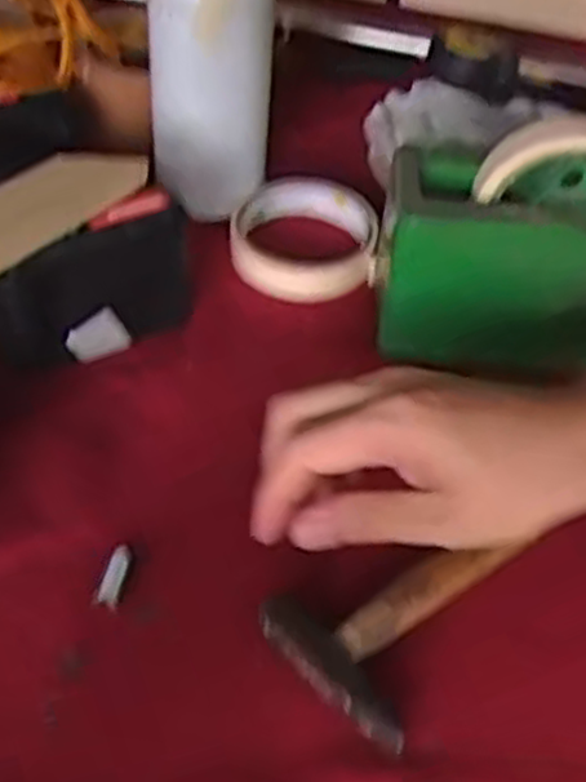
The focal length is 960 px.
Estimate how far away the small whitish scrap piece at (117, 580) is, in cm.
40.3
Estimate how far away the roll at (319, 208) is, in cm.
57.5
